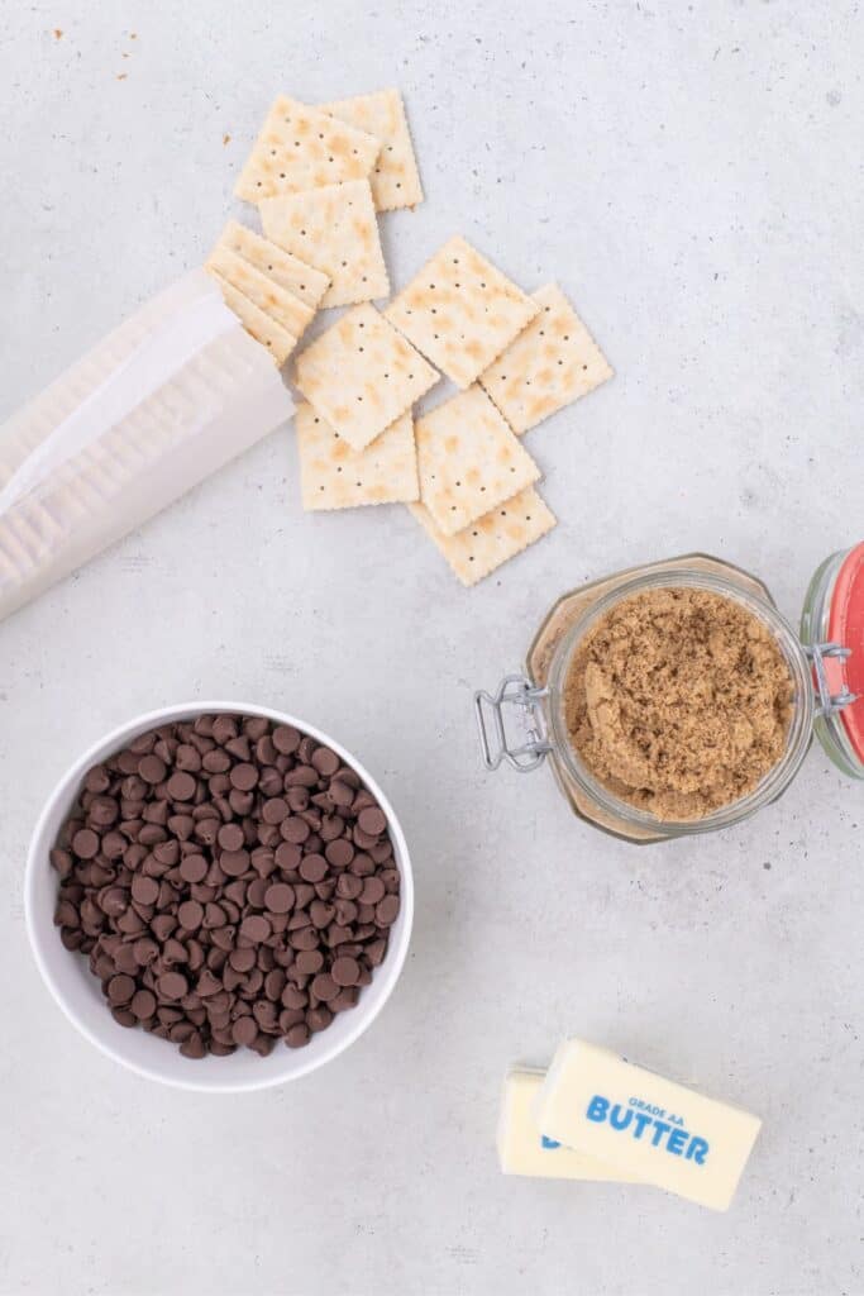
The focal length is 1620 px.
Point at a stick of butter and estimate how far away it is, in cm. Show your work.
Location: (644, 1125)
Endpoints: (545, 1078), (743, 1170)
Span in the image = sqrt((743 - 545)**2 + (1170 - 1078)**2) = 218 px
Physical span ~ 8.5 cm
Depth = focal length * physical span / span in the image = 1620 * 8.5 / 218 = 63.2 cm
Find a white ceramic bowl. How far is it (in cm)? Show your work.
Location: (138, 1040)
Endpoints: (41, 819), (339, 1053)
Span in the image = sqrt((339 - 41)**2 + (1053 - 819)**2) = 379 px
Physical span ~ 14.1 cm
Depth = focal length * physical span / span in the image = 1620 * 14.1 / 379 = 60.3 cm
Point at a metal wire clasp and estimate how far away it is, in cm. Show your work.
Location: (528, 719)
Endpoints: (507, 676), (520, 772)
Span in the image = sqrt((520 - 507)**2 + (772 - 676)**2) = 97 px
Physical span ~ 3.9 cm
Depth = focal length * physical span / span in the image = 1620 * 3.9 / 97 = 65.1 cm
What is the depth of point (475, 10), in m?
0.685
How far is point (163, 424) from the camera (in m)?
0.661
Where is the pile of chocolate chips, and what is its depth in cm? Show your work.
Location: (227, 884)
Endpoints: (85, 780), (367, 982)
Span in the image = sqrt((367 - 85)**2 + (982 - 780)**2) = 347 px
Physical span ~ 13.0 cm
Depth = focal length * physical span / span in the image = 1620 * 13.0 / 347 = 60.7 cm
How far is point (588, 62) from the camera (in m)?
0.685
